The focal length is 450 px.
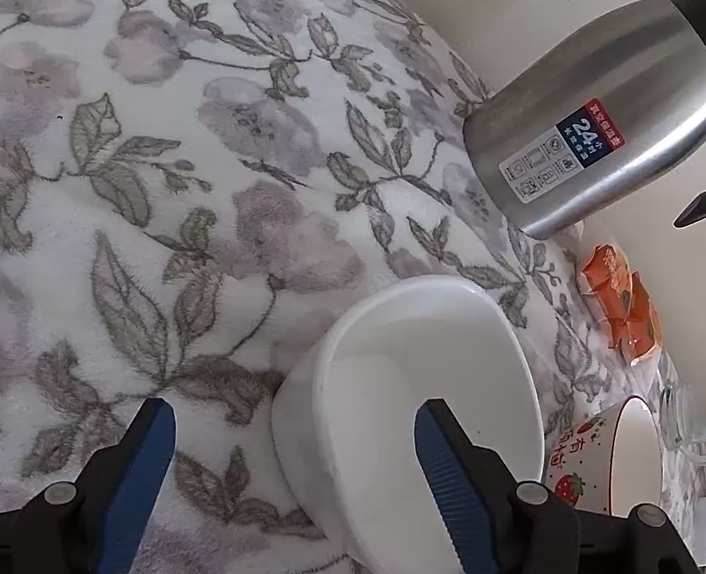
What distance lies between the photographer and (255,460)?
0.167 m

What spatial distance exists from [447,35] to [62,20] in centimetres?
37.6

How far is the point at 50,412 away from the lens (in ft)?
0.417

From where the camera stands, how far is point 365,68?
303 millimetres

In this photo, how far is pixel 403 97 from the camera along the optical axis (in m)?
0.315

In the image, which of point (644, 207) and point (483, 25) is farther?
point (644, 207)

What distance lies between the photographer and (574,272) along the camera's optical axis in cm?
38.1

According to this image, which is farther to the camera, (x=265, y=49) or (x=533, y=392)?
(x=265, y=49)

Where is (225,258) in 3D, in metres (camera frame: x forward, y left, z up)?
(0.186, 0.055, 0.013)

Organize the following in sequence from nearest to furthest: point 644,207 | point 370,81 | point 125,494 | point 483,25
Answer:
1. point 125,494
2. point 370,81
3. point 483,25
4. point 644,207

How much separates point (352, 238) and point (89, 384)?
14.6 centimetres

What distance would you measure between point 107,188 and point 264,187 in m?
0.076

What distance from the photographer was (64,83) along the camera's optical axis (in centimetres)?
16.7

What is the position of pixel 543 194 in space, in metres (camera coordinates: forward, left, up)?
(0.310, -0.147, 0.069)

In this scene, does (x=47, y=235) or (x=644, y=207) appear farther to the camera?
(x=644, y=207)

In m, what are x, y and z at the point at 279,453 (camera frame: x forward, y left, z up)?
(0.168, 0.028, -0.067)

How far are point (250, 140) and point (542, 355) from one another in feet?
0.767

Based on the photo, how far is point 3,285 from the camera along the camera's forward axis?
0.424 ft

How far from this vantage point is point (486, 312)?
0.183 meters

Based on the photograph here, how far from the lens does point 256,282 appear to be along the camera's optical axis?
19.1 centimetres

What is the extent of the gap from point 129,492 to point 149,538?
0.277 ft

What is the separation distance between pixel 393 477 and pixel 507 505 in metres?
0.134

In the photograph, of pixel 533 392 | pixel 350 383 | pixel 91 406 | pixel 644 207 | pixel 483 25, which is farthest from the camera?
pixel 644 207
